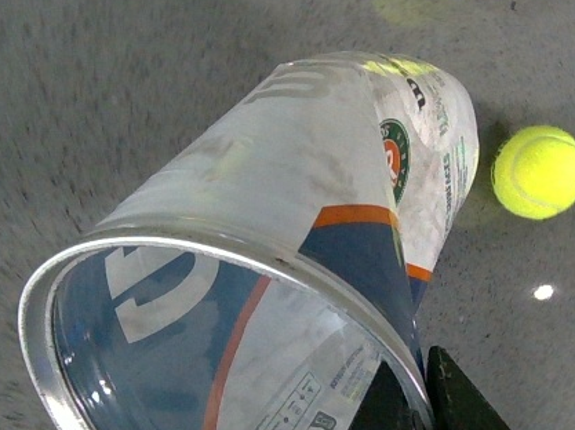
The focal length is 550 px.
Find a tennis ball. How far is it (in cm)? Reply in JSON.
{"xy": [539, 171], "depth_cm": 37.2}
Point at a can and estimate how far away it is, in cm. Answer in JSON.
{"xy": [244, 240], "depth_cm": 8.1}
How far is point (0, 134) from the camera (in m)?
0.215
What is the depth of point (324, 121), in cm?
12.1
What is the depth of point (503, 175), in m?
0.388
